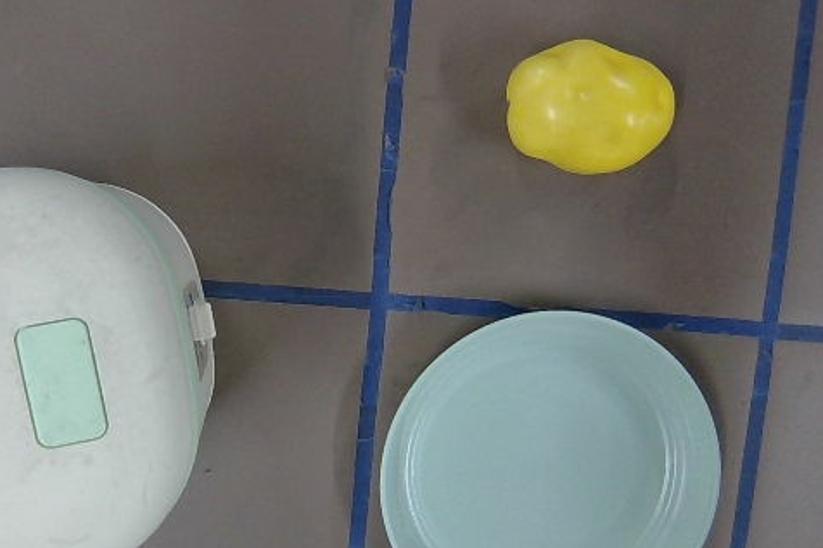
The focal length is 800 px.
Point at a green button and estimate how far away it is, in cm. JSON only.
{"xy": [56, 348], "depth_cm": 28.6}
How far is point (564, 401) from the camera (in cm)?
48.1
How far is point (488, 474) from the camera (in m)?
0.482
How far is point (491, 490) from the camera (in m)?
0.484
